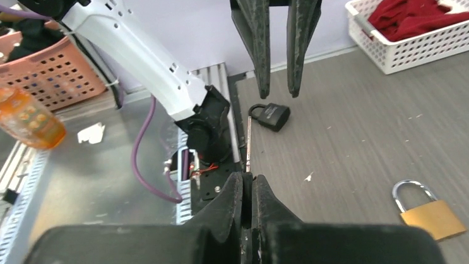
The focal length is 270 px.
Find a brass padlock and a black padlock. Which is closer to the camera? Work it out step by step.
Brass padlock: at (433, 217), depth: about 38.2 cm
Black padlock: at (273, 117), depth: about 55.1 cm
Comparison: 38.2 < 55.1
Closer to the camera: brass padlock
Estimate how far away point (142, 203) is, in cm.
51.6
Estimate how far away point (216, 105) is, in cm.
44.8
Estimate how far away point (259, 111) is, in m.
0.604
